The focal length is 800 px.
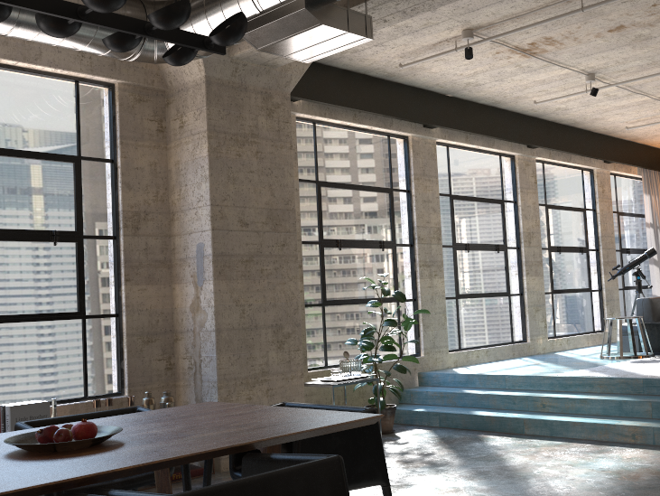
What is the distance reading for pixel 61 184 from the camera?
6.26m

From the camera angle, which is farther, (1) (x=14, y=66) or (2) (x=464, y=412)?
(2) (x=464, y=412)

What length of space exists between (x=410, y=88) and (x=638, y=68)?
250 cm

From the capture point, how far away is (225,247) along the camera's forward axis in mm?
6497

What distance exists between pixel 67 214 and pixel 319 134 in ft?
9.54

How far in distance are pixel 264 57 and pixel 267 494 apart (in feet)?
15.6

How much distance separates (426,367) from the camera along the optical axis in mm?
9029

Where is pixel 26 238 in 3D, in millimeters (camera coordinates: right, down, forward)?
(-2245, -67, 6025)

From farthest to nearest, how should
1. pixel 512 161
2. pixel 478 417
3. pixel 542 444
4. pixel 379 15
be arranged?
1. pixel 512 161
2. pixel 478 417
3. pixel 542 444
4. pixel 379 15

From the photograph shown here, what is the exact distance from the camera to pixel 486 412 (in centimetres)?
761

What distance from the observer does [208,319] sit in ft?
21.1

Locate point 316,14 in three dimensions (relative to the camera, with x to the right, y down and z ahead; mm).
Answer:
(-85, -1484, 5108)

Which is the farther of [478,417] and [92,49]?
[478,417]

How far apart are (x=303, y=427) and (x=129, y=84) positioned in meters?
4.26

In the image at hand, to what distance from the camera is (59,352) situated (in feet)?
20.1

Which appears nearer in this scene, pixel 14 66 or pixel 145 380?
pixel 14 66

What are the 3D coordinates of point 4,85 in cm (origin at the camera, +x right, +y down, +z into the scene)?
(-241, -120, 602)

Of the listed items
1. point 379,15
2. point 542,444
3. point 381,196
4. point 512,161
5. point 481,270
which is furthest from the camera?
point 512,161

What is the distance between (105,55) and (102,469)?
409cm

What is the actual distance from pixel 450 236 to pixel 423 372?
1774mm

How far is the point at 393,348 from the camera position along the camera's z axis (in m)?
7.69

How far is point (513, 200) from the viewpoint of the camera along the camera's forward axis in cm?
1072

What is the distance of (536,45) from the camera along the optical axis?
7.70 meters
